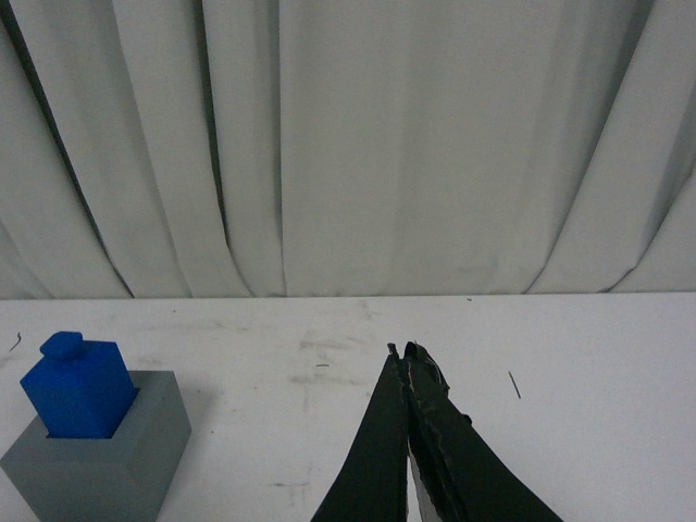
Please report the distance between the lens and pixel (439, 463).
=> 6.8 cm
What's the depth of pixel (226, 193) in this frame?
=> 48.9 cm
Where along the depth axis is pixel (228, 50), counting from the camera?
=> 39.7 cm
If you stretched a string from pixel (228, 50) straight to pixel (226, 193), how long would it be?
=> 15.1 cm
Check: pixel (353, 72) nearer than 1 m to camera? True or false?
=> true
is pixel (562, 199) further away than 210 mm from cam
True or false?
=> true
